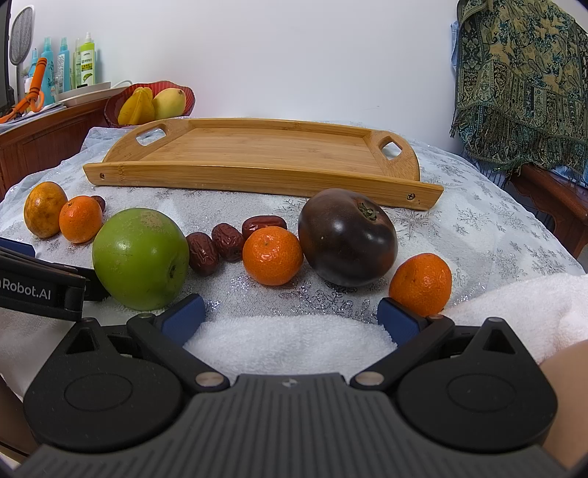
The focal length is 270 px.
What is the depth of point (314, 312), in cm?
15.4
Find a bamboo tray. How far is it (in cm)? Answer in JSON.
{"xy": [274, 156], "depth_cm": 31.8}
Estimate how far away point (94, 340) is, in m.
0.066
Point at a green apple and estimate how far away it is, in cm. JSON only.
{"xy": [139, 249], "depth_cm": 12.1}
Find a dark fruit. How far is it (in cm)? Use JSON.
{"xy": [346, 234], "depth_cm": 14.6}
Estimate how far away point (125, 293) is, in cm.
12.1
